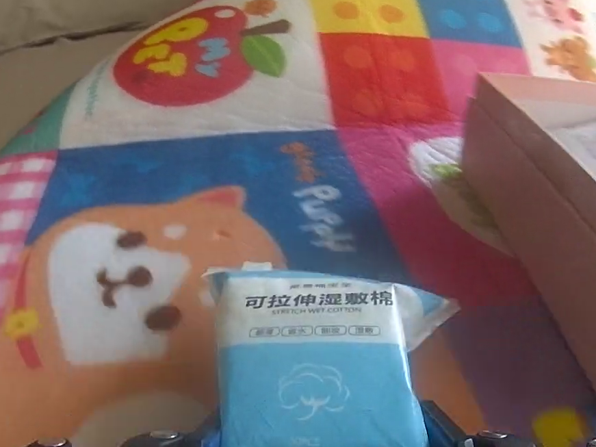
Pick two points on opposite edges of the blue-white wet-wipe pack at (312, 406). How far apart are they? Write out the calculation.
Physical size: about 4.8 cm
Edge pixels: (220, 406), (419, 406)
Apparent size = 419 - 220 = 199 px
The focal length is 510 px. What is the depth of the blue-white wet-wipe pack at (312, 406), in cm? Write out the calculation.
Depth = focal length * physical size / apparent size = 510 * 4.8 / 199 = 12.3 cm
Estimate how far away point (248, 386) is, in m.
0.123
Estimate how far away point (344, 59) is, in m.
0.384
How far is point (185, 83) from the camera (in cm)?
35.3
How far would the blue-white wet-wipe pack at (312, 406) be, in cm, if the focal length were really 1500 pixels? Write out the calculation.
Depth = focal length * physical size / apparent size = 1500 * 4.8 / 199 = 36.2 cm
